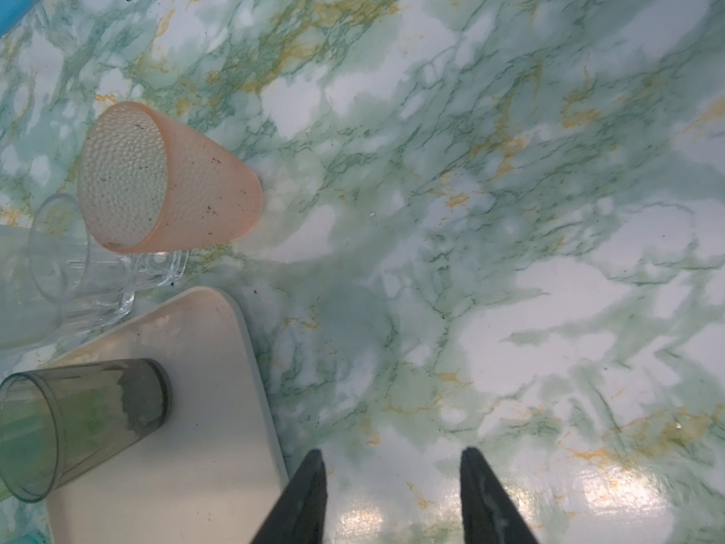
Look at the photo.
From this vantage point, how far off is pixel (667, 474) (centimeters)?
It's roughly 15.8 centimeters from the lens.
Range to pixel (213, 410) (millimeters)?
276 millimeters or so.
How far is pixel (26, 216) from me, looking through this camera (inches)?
Roughly 15.1 inches.
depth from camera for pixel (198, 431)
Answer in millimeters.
Maybe 284 millimeters.
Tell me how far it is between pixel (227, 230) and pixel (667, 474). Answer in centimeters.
That's roughly 26.5 centimeters.
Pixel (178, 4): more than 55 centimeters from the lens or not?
No
